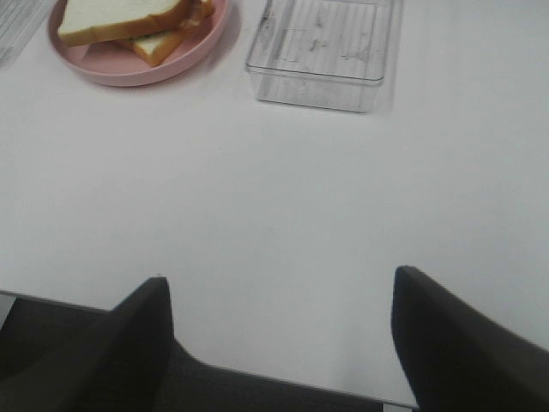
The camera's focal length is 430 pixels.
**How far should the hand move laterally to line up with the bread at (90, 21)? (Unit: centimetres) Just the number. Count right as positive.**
-18.2

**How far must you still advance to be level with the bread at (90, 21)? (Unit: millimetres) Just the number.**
381

